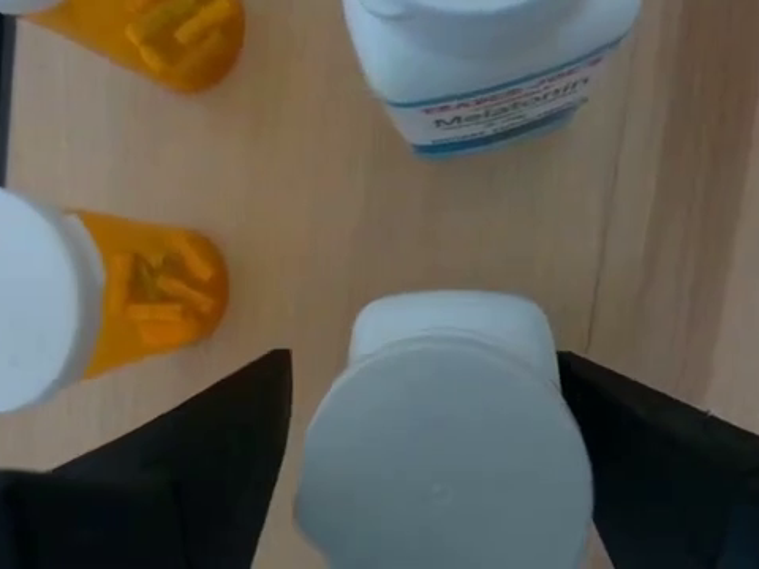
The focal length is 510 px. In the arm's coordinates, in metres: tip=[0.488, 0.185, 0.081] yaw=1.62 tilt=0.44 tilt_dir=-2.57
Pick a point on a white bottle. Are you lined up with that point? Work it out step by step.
White bottle: at (481, 65)
Going straight down, the gripper lands at: (431, 378)
Offset right in the image ≈ 0.013 m
Offset up in the image ≈ 0.052 m
Image right, in the arm's axes = (cos(yaw), sin(yaw)) = (cos(1.62), sin(1.62)) = (-0.049, 0.999)
Image up, in the arm's axes = (-sin(yaw), cos(yaw)) = (-0.999, -0.049)
Move = offset right × image right + offset up × image up = 0.013 × (-0.049, 0.999) + 0.052 × (-0.999, -0.049) = (-0.053, 0.010) m
New position = tip + move = (0.488, 0.185) + (-0.053, 0.010) = (0.435, 0.195) m
Length of the move = √((-0.053)² + 0.010²) = 0.054 m
Lined up (within 0.02 m)? 0.054 ≥ 0.02, so no
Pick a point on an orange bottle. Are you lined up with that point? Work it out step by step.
Orange bottle: at (171, 38)
Going straight down, the gripper lands at: (431, 378)
Offset right in the image ≈ -0.070 m
Offset up in the image ≈ 0.088 m
Image right, in the arm's axes = (cos(yaw), sin(yaw)) = (cos(1.62), sin(1.62)) = (-0.049, 0.999)
Image up, in the arm's axes = (-sin(yaw), cos(yaw)) = (-0.999, -0.049)
Move = offset right × image right + offset up × image up = -0.070 × (-0.049, 0.999) + 0.088 × (-0.999, -0.049) = (-0.084, -0.074) m
New position = tip + move = (0.488, 0.185) + (-0.084, -0.074) = (0.404, 0.111) m
Length of the move = √((-0.084)² + (-0.074)²) = 0.112 m
Lined up (within 0.02 m)? 0.112 ≥ 0.02, so no
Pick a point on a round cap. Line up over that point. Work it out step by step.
Round cap: at (446, 476)
Going straight down, the gripper lands at: (431, 378)
Offset right in the image ≈ 0.008 m
Offset up in the image ≈ -0.007 m
Image right, in the arm's axes = (cos(yaw), sin(yaw)) = (cos(1.62), sin(1.62)) = (-0.049, 0.999)
Image up, in the arm's axes = (-sin(yaw), cos(yaw)) = (-0.999, -0.049)
Move = offset right × image right + offset up × image up = 0.008 × (-0.049, 0.999) + (-0.007) × (-0.999, -0.049) = (0.007, 0.008) m
New position = tip + move = (0.488, 0.185) + (0.007, 0.008) = (0.495, 0.193) m
Length of the move = √(0.007² + 0.008²) = 0.011 m
Lined up to begin with (within 0.02 m)? 0.011 < 0.02, so yes
